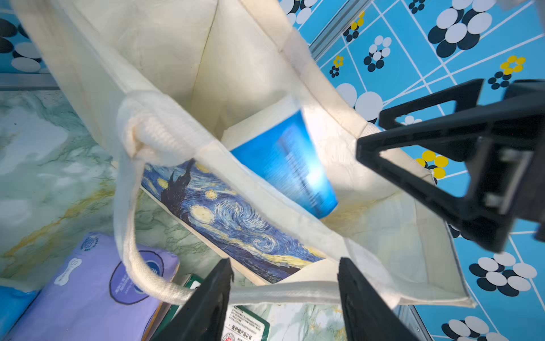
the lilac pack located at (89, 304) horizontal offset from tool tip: Left: 17.6 cm.
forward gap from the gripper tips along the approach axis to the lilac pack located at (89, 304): 3.8 cm.
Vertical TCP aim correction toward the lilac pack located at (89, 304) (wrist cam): Down.
